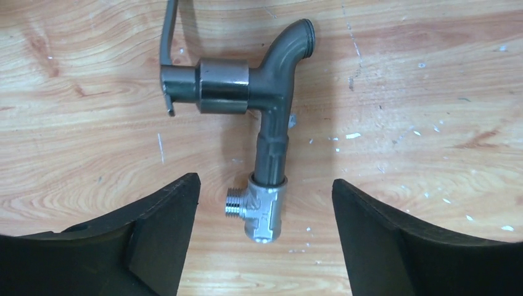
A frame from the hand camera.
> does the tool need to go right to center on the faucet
no
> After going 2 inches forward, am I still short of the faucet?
no
